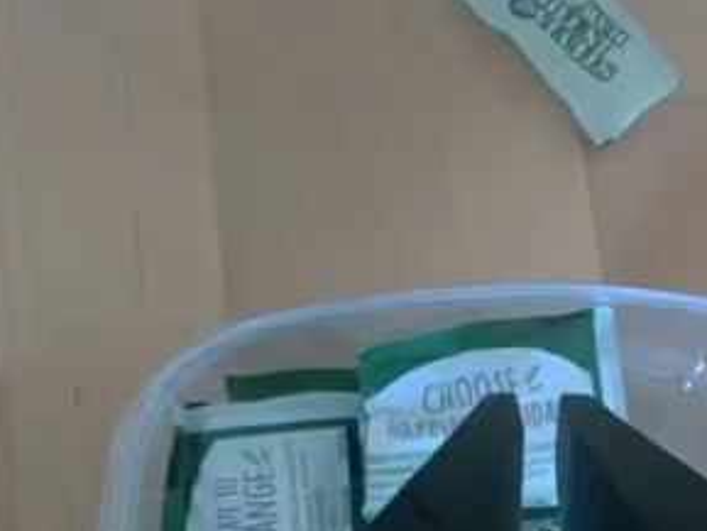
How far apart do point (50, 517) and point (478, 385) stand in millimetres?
99

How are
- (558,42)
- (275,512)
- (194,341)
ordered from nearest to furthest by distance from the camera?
(275,512)
(194,341)
(558,42)

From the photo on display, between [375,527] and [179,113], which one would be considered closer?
[375,527]

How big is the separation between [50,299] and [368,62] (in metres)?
0.095

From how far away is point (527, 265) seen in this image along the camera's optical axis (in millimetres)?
198

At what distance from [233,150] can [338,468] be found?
0.085 metres

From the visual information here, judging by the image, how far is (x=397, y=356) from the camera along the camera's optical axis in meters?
0.150

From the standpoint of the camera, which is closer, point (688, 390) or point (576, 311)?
point (576, 311)

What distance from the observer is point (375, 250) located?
0.196m

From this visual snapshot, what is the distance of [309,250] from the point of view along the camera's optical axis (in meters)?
0.195

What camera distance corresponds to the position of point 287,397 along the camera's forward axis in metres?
0.154

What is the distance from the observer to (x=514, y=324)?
0.152 metres

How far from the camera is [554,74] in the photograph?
0.686 feet

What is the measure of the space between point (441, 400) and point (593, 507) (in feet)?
0.227

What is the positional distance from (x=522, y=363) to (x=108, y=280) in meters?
0.098

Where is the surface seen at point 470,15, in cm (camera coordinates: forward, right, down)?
(21.1, 3.1, -6.5)

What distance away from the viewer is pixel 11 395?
18.3cm

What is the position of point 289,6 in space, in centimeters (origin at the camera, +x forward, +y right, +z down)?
(20.7, -1.5, -6.5)

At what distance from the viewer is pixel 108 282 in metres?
0.190

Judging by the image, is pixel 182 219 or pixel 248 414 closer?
pixel 248 414

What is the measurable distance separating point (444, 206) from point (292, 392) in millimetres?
69

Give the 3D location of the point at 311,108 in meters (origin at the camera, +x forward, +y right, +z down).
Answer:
(0.202, -0.010, -0.038)

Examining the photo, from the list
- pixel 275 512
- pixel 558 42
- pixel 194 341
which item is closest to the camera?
pixel 275 512
